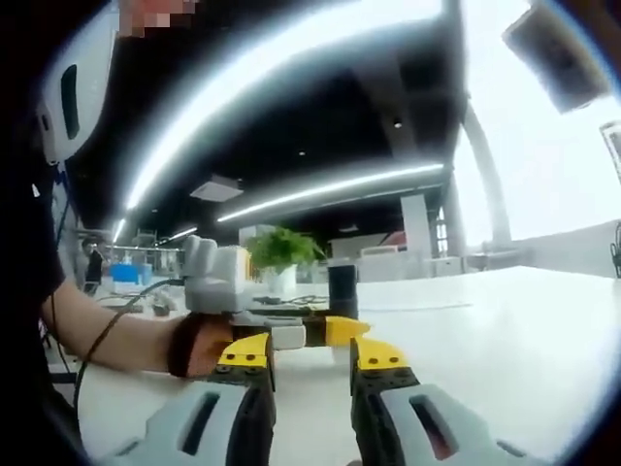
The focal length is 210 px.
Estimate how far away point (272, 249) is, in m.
0.916
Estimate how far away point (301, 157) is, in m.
3.210
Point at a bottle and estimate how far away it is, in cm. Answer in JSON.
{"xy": [342, 287], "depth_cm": 21.7}
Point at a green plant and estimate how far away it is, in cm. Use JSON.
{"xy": [277, 250], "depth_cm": 91.4}
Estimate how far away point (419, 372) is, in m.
0.166
